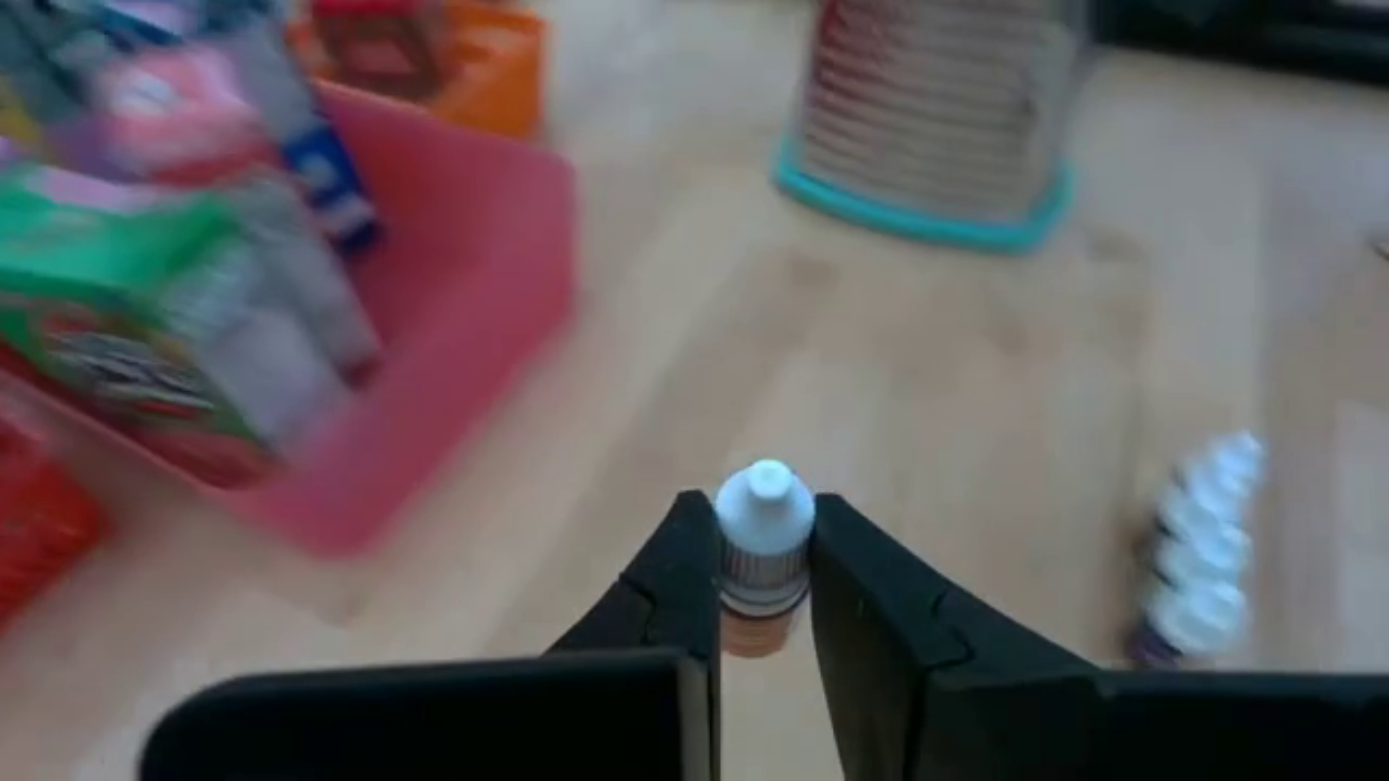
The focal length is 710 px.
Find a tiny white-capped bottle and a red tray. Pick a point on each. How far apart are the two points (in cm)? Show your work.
Tiny white-capped bottle: pixel (765, 502), depth ≈ 9.6 cm
Red tray: pixel (450, 337), depth ≈ 25.4 cm
Gap across the image ≈ 10.6 cm
Depth gap = 25.4 − 9.6 = 15.8 cm
Total distance = √(gap across the image² + depth gap²) = √(10.6² + 15.8²) = 19.0 cm
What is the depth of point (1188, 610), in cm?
19.9
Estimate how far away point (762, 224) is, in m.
0.372
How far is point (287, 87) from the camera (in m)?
0.299
